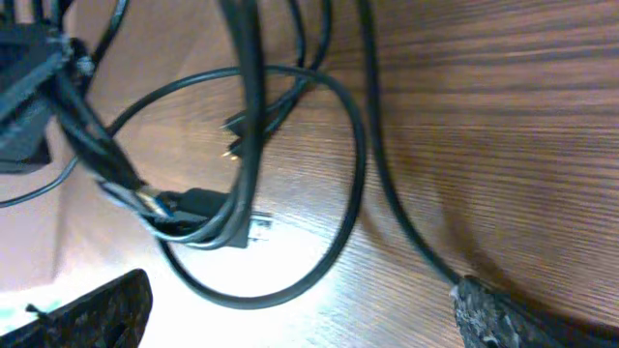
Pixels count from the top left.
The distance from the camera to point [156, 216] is 15.6 cm.
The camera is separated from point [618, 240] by 9.7 cm.
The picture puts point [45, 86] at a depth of 15.4 cm.
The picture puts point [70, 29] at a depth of 72.4 cm.
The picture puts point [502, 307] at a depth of 7.4 cm.
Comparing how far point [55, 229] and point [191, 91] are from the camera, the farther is point [55, 229].
